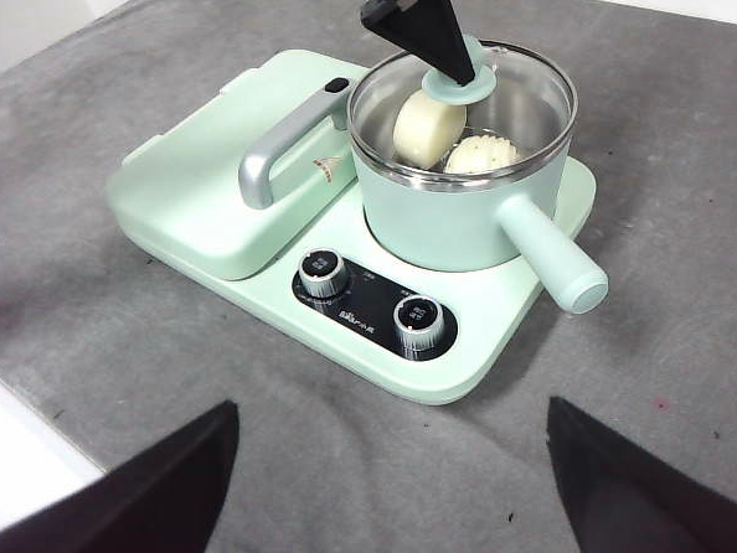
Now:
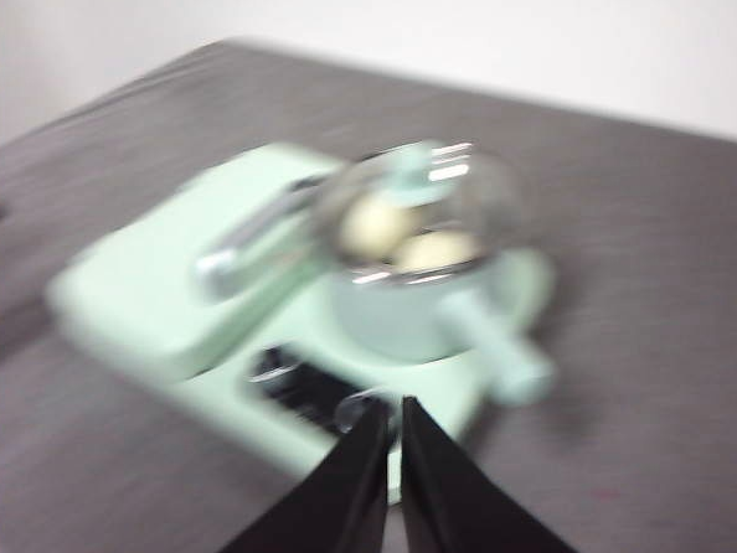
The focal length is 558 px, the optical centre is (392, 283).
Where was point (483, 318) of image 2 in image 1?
[534, 223]
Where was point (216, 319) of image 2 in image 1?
[259, 224]
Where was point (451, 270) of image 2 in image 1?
[501, 172]
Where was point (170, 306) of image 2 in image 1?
[214, 211]
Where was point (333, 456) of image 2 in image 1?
on the gripper
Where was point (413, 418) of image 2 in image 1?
on the gripper
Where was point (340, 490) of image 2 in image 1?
on the gripper
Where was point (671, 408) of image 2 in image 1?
[727, 322]
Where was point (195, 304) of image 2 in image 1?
[238, 209]
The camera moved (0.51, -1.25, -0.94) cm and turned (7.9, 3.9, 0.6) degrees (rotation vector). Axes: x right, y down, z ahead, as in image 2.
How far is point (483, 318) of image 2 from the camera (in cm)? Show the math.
In image 1: (534, 223)
Lens distortion: small
Corrected for the turn = (534, 223) rotated by (-7.9, -3.9, -0.6) degrees = (493, 299)
Shift in y = 299 - 318 = -19 px
Pixels from centre = 299 - 283 = 16 px
Depth = (focal length * move down - pixels from centre * move ahead) / shift = (558 * (-1.25) - 16 * (-0.94)) / (-19) = (-697.5 - (-15.04)) / (-19) = -682.46 / (-19) = 35.9 cm
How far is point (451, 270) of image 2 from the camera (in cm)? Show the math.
In image 1: (501, 172)
Lens distortion: small
Corrected for the turn = (501, 172) rotated by (-7.9, -3.9, -0.6) degrees = (460, 250)
Shift in y = 250 - 270 = -20 px
Pixels from centre = 250 - 283 = -33 px
Depth = (focal length * move down - pixels from centre * move ahead) / shift = (558 * (-1.25) - (-33) * (-0.94)) / (-20) = (-697.5 - 31.02) / (-20) = -728.52 / (-20) = 36.4 cm
